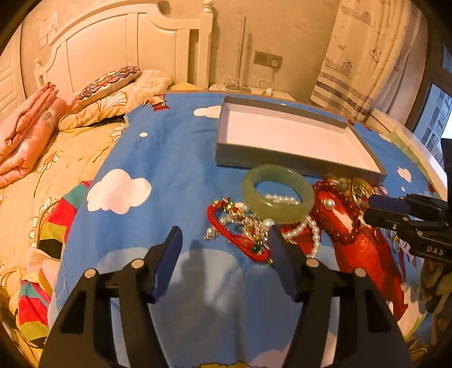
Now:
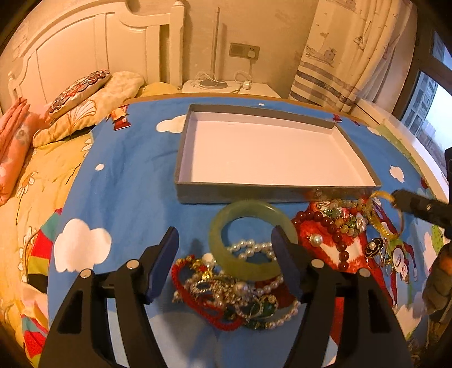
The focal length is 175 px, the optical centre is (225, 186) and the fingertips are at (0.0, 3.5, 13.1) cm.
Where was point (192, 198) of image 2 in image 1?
[228, 161]
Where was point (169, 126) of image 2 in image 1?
[205, 112]
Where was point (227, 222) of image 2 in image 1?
[256, 181]
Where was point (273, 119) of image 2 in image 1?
[294, 116]
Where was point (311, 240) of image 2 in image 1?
[325, 203]
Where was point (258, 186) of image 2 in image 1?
[284, 153]
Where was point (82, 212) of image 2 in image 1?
[124, 165]
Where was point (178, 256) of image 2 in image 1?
[213, 201]
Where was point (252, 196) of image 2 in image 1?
[278, 163]
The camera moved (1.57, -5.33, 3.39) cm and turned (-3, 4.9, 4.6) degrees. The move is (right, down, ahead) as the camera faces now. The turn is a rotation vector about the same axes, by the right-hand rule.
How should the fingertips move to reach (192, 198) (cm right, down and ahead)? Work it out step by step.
Match in image 1: (228, 161)
Lens distortion: small
Corrected for the turn = (228, 161) rotated by (3, -4.9, -4.6) degrees = (211, 152)
Parallax in y = 152 - 198 = -46 px
Pixels from centre = 152 - 186 = -34 px
Depth = (focal length * move down - pixels from centre * move ahead) / parallax = (175 * (-5.33) - (-34) * 3.39) / (-46) = (-932.75 - (-115.26)) / (-46) = -817.49 / (-46) = 17.8 cm
Right of the camera = (x - centre x) * depth / focal length = (192 - 225) * 17.8 / 175 = -3.4 cm
Down from the camera = (y - centre y) * depth / focal length = (198 - 186) * 17.8 / 175 = 1.2 cm
From the fingertips = (right, down, depth) - fingertips = (-3.4, 1.2, 17.8) - (0.0, 3.5, 13.1) = (-3.4, -2.3, 4.7) cm
Between the fingers? no
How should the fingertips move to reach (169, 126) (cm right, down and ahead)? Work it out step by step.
Match in image 1: (205, 112)
Lens distortion: small
Corrected for the turn = (205, 112) rotated by (3, -4.9, -4.6) degrees = (182, 102)
Parallax in y = 102 - 126 = -24 px
Pixels from centre = 102 - 186 = -84 px
Depth = (focal length * move down - pixels from centre * move ahead) / parallax = (175 * (-5.33) - (-84) * 3.39) / (-24) = (-932.75 - (-284.76)) / (-24) = -647.99 / (-24) = 27.0 cm
Right of the camera: about -9.3 cm
Down from the camera: about -10.1 cm
From the fingertips = (right, down, depth) - fingertips = (-9.3, -10.1, 27.0) - (0.0, 3.5, 13.1) = (-9.3, -13.6, 13.9) cm
Between the fingers? no
